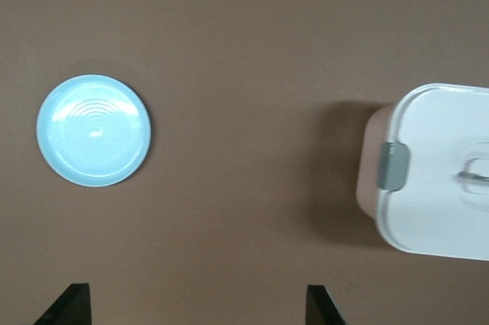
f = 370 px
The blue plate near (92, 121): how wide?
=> I'd say 18.8 centimetres.
